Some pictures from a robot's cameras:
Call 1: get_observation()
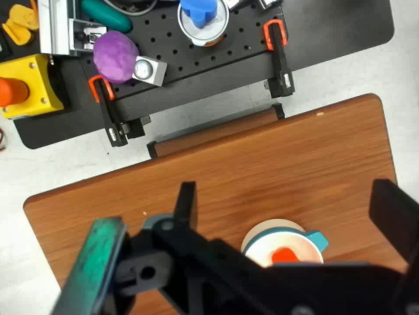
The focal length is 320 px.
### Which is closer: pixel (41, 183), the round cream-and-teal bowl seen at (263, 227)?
the round cream-and-teal bowl seen at (263, 227)

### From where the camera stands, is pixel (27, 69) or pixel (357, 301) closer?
pixel (357, 301)

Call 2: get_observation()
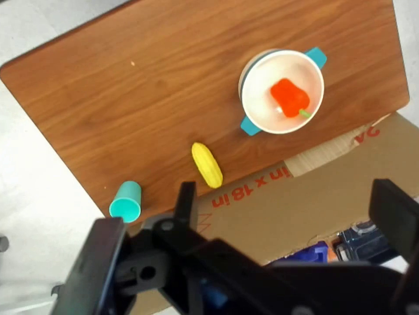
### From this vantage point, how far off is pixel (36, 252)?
~1518 mm

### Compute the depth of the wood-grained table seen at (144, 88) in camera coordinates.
~512 mm

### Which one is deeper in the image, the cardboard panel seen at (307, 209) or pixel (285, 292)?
the cardboard panel seen at (307, 209)

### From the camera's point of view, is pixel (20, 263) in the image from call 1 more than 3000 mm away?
nope

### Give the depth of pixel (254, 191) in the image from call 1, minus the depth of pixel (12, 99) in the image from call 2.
-739 mm

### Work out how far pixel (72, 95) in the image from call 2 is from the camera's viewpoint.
~511 mm

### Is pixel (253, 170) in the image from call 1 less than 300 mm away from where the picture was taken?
nope

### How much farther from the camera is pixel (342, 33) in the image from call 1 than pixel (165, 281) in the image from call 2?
340 mm

